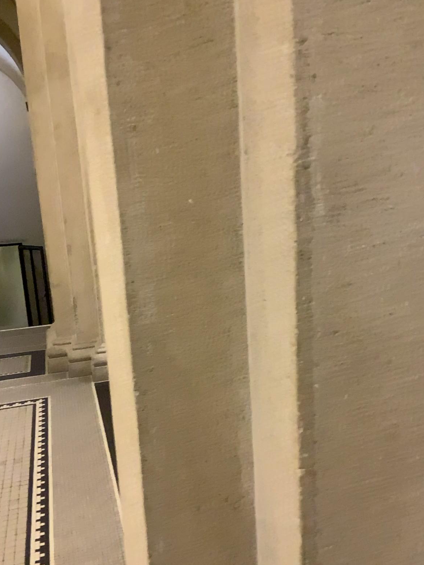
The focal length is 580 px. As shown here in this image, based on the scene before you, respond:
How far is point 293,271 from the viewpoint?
71cm

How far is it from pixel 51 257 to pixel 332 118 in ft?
14.0

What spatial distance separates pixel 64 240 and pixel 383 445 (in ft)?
13.5

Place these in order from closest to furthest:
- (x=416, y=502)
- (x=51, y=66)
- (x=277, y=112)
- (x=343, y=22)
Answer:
(x=343, y=22), (x=277, y=112), (x=416, y=502), (x=51, y=66)

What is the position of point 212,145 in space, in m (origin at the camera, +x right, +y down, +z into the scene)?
(0.00, -0.19, 0.82)

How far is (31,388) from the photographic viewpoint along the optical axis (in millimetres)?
4342

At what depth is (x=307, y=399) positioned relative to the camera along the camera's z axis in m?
0.74

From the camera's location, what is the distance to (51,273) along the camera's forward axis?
473 centimetres

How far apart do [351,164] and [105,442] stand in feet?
9.89

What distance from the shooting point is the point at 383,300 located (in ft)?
2.44

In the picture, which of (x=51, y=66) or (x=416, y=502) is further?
(x=51, y=66)

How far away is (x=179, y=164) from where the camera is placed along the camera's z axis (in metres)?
0.82

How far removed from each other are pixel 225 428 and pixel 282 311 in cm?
26

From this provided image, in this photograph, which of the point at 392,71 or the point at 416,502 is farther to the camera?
the point at 416,502

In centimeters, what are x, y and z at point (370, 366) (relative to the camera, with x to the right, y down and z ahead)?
(21, 11, 76)

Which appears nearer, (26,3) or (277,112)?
(277,112)

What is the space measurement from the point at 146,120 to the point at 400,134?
1.09 feet

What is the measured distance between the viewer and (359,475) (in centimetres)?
78

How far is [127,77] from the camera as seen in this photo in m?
0.77

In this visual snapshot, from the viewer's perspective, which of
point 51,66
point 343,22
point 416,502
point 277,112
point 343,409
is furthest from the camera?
point 51,66

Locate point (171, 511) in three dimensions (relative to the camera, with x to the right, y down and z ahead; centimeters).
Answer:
(-7, 37, 92)

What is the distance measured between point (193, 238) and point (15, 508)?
2423 millimetres

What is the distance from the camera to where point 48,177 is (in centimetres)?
451
